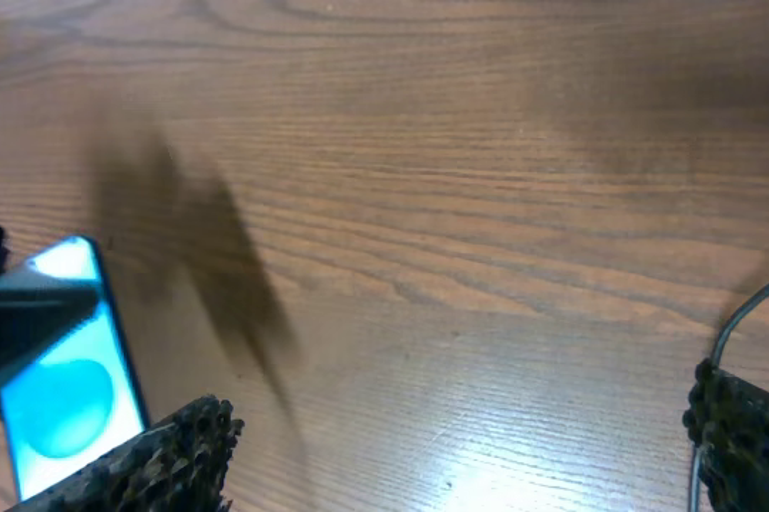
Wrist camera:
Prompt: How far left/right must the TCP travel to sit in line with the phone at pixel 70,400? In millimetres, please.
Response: left: 220 mm

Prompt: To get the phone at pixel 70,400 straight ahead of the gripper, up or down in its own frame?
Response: down

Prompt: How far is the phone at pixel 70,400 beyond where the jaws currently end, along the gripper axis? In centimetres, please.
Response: 13.7 cm

